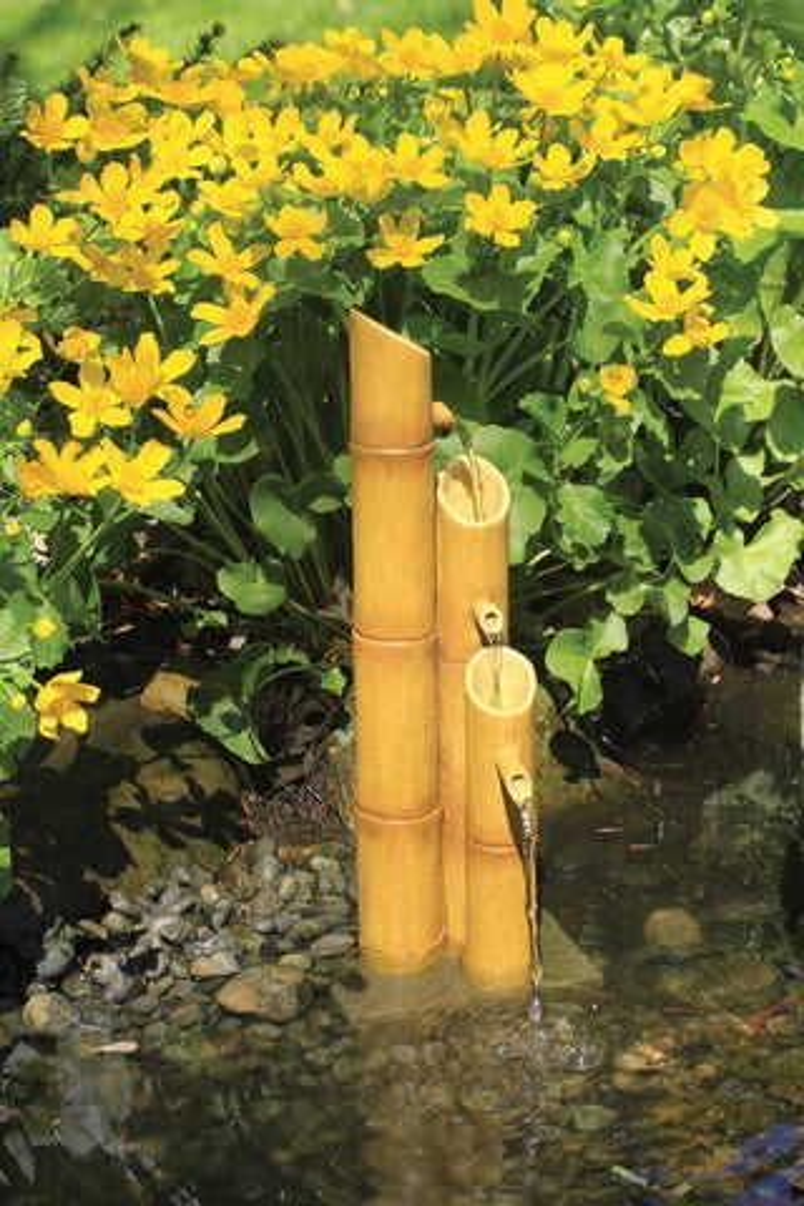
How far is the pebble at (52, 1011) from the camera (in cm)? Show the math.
Opposite edges: (22, 1015), (74, 1015)
Actual span ≈ 8.1 cm
Span in pixels = 74 - 22 = 52 px
Focal length ≈ 1880 px
Depth = focal length * actual span / span in pixels = 1880 * 8.1 / 52 = 292.8 cm
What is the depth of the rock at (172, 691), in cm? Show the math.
Opposite edges: (140, 695), (187, 712)
Actual span ≈ 9.3 cm
Span in pixels = sqrt((187 - 140)^2 + (712 - 695)^2) = 50 px
Depth = focal length * actual span / span in pixels = 1880 * 9.3 / 50 = 349.7 cm
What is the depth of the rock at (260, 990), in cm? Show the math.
Opposite edges: (216, 995), (300, 995)
Actual span ≈ 13.1 cm
Span in pixels = 300 - 216 = 84 px
Depth = focal length * actual span / span in pixels = 1880 * 13.1 / 84 = 293.2 cm
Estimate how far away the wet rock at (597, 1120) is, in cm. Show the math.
Opposite edges: (573, 1119), (617, 1116)
Actual span ≈ 6.1 cm
Span in pixels = sqrt((617 - 573)^2 + (1119 - 1116)^2) = 44 px
Depth = focal length * actual span / span in pixels = 1880 * 6.1 / 44 = 260.6 cm
